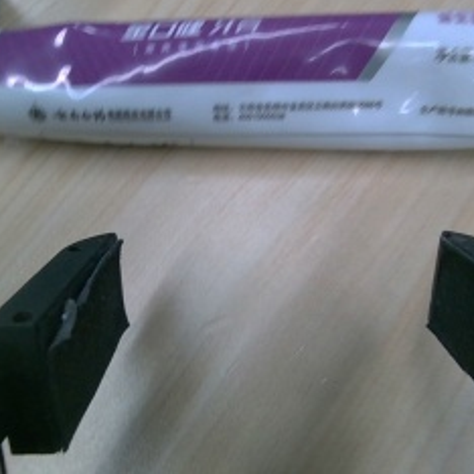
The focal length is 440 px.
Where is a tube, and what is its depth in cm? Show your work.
Location: (442, 80)
Opposite edges: (288, 17), (288, 146)
Span in pixels = 146 - 17 = 129 px
Physical span: about 3.4 cm
Depth = focal length * physical span / span in pixels = 440 * 3.4 / 129 = 11.6 cm
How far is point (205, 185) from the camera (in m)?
0.134
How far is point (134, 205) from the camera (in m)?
0.133
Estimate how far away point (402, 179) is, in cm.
13.3
